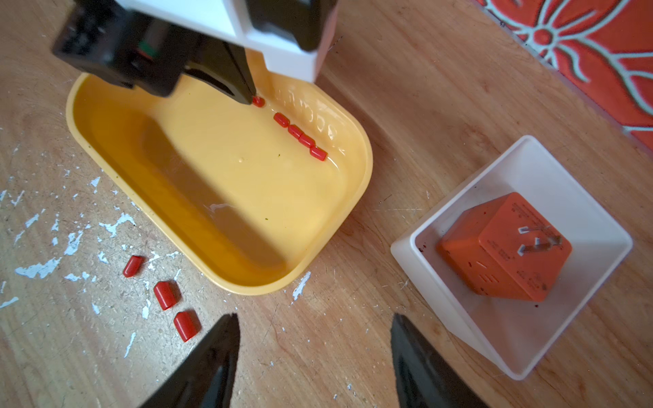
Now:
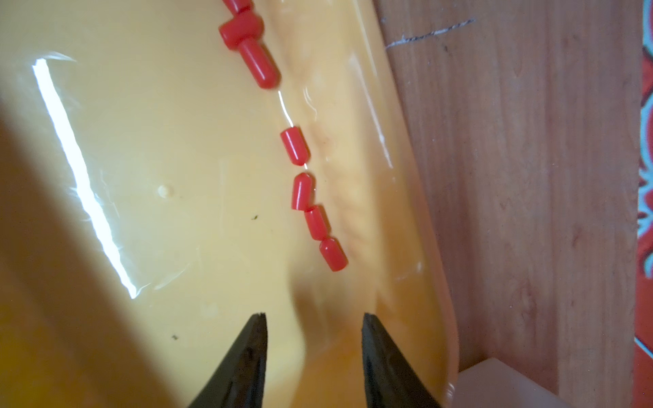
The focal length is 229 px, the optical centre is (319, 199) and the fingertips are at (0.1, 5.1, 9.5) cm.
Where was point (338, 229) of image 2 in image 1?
[319, 143]
